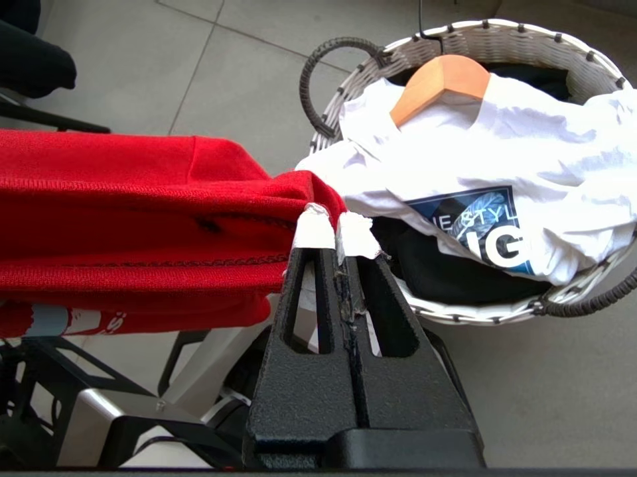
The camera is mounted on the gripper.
> How much is the distance from the laundry basket seen at column 534, row 40 to the white printed T-shirt seen at column 534, row 173? Round it.
~6 inches
> Which is nearer in depth, point column 608, row 406 or point column 91, row 368?
point column 91, row 368
> what depth is the laundry basket seen at column 534, row 40 at
Round it.
~19 inches
> How do point column 121, row 448 and point column 510, row 353 compare, which is closer to the camera?
point column 121, row 448
> Guess how far the white printed T-shirt seen at column 534, row 173 is from the lens. Round it.
~18 inches
> What distance is point column 537, row 336 from the camera at? Round it.
~31 inches
> From the camera's point of view, is point column 177, row 24 or point column 213, row 421 farther away?
point column 177, row 24
> Give me the direct distance from point column 510, row 353 to point column 177, row 24. Round it.
~43 inches
